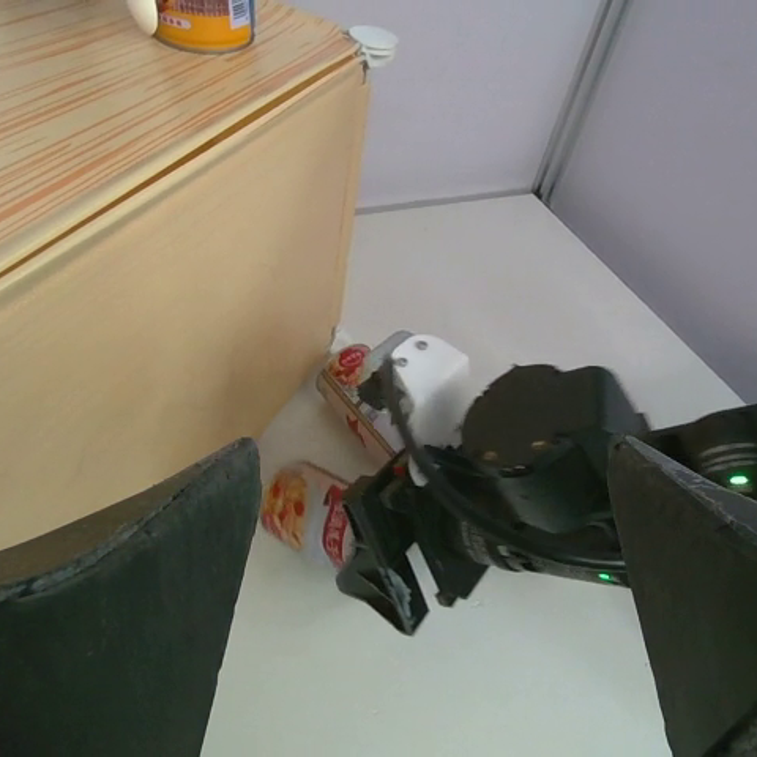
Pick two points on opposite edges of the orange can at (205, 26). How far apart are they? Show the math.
Actual span ≈ 5.6 cm
Edges: (158, 26), (253, 26)
Span in the image = 253 - 158 = 95 px
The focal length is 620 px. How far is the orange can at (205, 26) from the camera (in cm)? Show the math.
Depth = focal length × actual span / span in the image = 620 × 5.6 / 95 = 36.5 cm
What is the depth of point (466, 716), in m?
0.44
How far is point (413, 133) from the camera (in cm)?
82.5
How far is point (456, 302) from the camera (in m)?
0.76
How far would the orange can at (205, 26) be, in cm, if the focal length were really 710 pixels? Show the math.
Depth = focal length × actual span / span in the image = 710 × 5.6 / 95 = 41.9 cm
